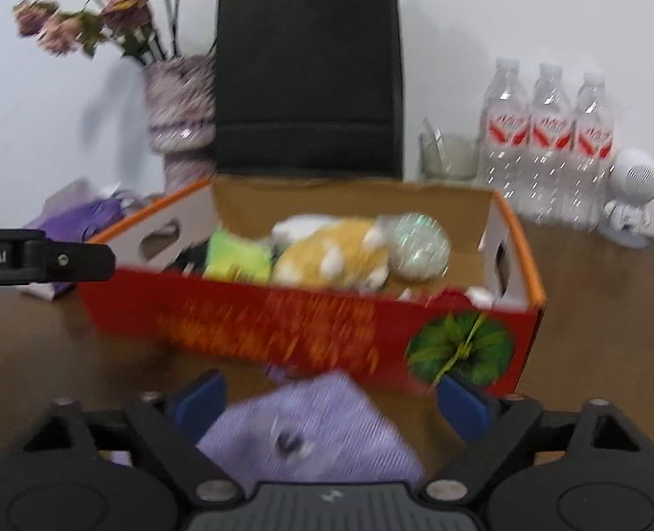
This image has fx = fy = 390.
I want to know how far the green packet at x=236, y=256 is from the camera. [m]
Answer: Roughly 0.267 m from the viewpoint.
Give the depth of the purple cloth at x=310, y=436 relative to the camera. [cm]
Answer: 18.2 cm, roughly.
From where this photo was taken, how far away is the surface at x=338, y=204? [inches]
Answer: Close to 16.5 in.
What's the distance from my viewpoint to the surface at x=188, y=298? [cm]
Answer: It's 23.3 cm away.
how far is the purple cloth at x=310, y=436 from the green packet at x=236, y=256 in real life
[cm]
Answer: About 13.6 cm.
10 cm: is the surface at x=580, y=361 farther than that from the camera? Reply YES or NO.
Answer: YES
